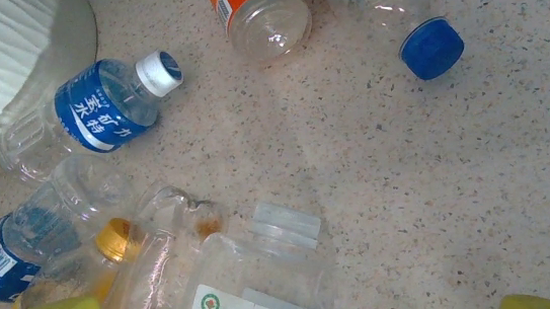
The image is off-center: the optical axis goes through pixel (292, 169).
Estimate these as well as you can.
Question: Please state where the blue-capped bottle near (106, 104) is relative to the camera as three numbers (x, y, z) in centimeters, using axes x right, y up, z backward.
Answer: (-13.4, 4.7, -28.6)

